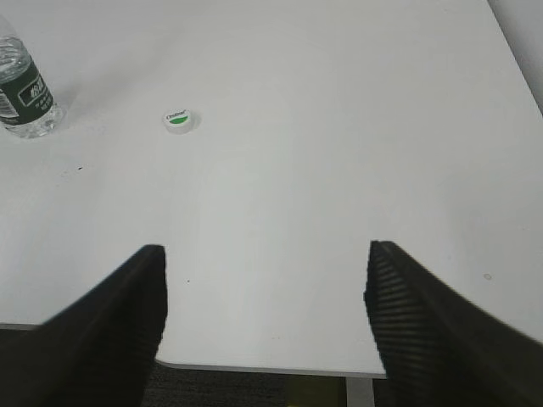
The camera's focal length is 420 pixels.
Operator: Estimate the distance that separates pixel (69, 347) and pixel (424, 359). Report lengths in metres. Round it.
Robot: 0.07 m
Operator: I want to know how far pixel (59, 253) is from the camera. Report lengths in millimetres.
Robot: 372 mm
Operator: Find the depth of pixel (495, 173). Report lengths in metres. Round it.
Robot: 0.45 m
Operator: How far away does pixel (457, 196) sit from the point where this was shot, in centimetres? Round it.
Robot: 43 cm
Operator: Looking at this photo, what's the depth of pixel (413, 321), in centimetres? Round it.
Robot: 9 cm
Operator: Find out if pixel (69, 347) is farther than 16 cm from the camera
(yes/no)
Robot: No
